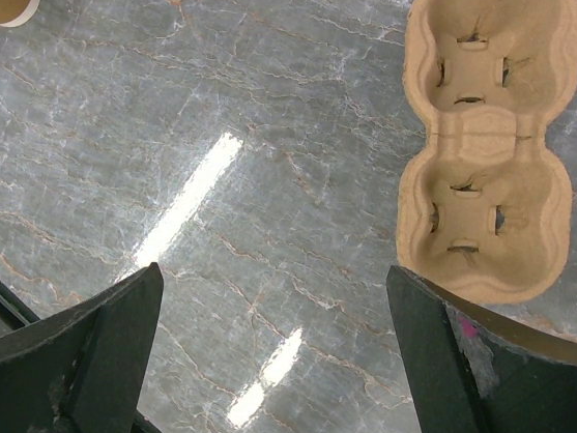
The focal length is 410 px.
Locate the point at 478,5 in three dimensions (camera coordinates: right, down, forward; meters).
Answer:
(0.126, -0.140, 0.271)

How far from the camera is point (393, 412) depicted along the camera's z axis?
1.049ft

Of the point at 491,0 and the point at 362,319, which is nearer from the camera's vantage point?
the point at 491,0

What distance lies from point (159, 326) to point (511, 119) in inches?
12.15

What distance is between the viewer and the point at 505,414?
0.245 ft

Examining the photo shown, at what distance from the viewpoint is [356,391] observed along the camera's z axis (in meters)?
0.323

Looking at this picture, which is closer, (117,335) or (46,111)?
(117,335)

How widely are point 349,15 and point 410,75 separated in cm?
9.3

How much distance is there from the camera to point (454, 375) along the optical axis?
9.6 cm

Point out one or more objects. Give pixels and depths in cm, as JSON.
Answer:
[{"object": "pulp carrier", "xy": [488, 138], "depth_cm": 25.9}]

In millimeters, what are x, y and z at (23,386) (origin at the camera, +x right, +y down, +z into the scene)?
(-46, 30, 68)

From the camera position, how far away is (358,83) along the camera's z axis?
0.321 metres

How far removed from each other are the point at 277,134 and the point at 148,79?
0.122 m

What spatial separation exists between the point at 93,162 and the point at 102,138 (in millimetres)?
22

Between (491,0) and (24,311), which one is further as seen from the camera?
(24,311)

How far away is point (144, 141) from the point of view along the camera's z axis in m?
0.344

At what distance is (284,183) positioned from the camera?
0.329m

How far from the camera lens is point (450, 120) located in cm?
26.6
